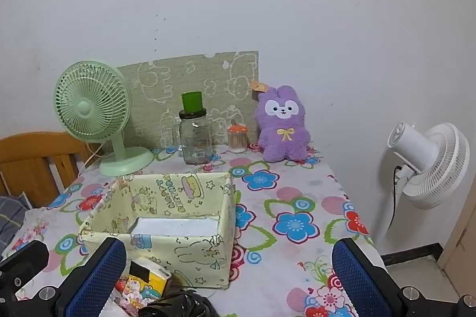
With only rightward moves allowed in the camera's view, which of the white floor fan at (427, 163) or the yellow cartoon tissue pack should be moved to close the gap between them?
the yellow cartoon tissue pack
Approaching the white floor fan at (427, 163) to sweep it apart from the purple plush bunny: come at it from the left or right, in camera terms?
left
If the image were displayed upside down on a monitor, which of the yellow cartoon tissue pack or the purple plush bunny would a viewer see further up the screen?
the yellow cartoon tissue pack
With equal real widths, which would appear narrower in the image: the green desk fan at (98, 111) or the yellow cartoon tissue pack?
the green desk fan
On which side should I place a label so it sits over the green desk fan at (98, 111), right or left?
left
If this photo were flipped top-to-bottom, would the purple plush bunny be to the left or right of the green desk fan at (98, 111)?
right
